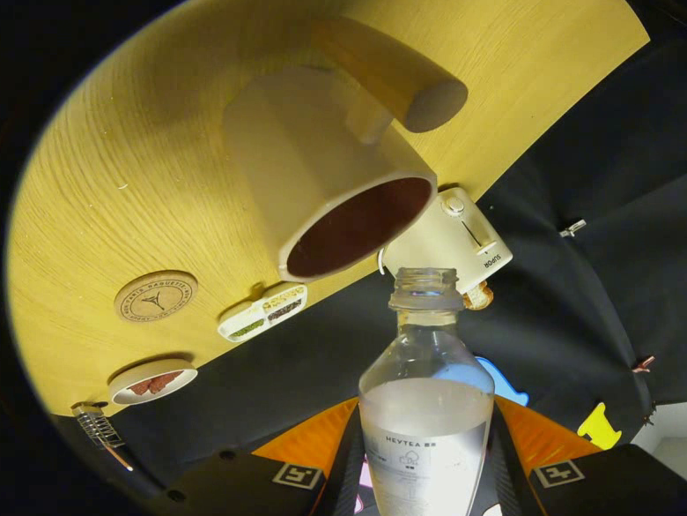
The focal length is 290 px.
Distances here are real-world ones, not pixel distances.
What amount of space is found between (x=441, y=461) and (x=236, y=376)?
2.194 ft

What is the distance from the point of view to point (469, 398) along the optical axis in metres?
0.090

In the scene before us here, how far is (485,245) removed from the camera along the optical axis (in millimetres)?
392

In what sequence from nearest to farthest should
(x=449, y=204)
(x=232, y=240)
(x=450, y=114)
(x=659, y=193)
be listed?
(x=450, y=114) → (x=232, y=240) → (x=449, y=204) → (x=659, y=193)

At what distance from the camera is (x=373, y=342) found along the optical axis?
0.695 metres

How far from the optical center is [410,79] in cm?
6.2

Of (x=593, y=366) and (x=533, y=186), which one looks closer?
(x=593, y=366)

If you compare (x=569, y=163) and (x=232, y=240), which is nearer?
(x=232, y=240)

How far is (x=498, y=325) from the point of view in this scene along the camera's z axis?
0.739 metres

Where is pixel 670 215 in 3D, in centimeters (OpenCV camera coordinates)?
(104.7, -20.7, 47.6)

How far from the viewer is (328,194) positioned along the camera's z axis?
3.19 inches

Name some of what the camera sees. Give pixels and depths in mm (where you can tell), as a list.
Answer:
- bottle (425, 426): 87 mm
- round wooden coaster (156, 295)
- wooden worktop (151, 152)
- small round dish (152, 380)
- small white box (262, 311): 394 mm
- cup (328, 178): 83 mm

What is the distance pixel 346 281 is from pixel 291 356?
0.833 feet

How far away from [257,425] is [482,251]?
666 mm

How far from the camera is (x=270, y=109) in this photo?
0.331 ft

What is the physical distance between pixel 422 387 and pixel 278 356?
0.635 meters

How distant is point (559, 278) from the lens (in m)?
0.828

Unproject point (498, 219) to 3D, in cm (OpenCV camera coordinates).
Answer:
(53.4, -16.8, 90.6)
